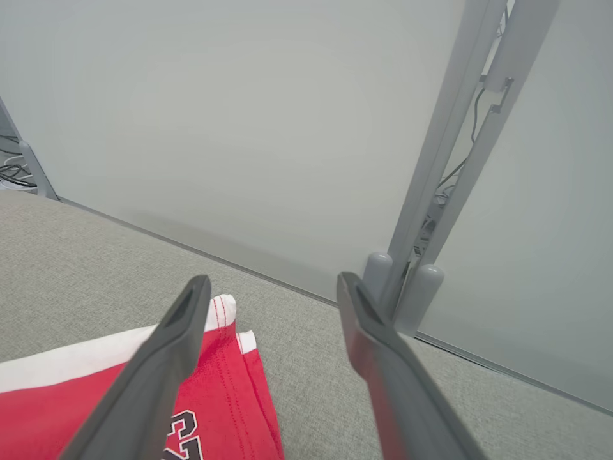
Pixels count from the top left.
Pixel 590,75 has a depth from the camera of 0.29 m.
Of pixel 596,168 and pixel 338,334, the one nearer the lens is pixel 338,334.
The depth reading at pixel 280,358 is 0.21 m.
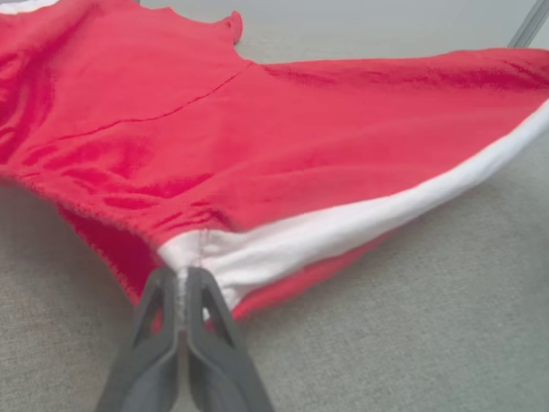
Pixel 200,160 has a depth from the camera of 0.20 m.
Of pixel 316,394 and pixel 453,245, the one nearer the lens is pixel 316,394.
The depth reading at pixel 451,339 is 0.21 m.
